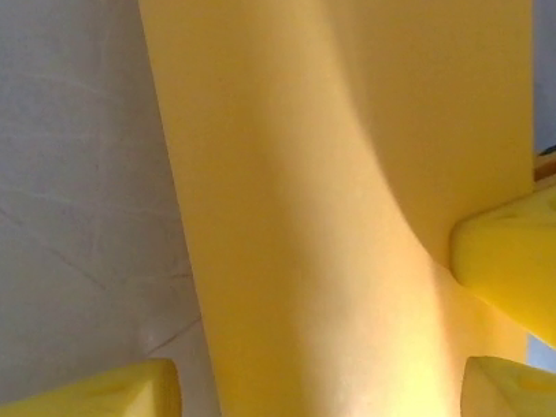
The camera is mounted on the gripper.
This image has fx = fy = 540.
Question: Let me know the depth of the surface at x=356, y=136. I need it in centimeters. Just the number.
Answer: 10.8

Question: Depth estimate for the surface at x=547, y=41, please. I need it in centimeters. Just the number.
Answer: 14.8

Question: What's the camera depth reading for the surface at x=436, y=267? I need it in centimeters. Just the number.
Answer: 12.7

